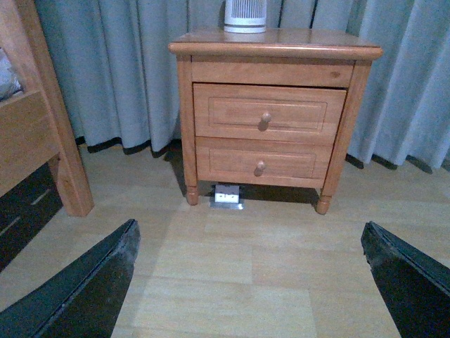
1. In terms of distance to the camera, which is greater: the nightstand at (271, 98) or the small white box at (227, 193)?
the small white box
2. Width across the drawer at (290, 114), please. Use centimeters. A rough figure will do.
13 centimeters
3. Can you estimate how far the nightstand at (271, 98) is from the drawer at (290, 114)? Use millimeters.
61 millimeters
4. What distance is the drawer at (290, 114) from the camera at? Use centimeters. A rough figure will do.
68 centimeters
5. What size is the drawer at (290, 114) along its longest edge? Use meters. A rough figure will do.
0.35 meters
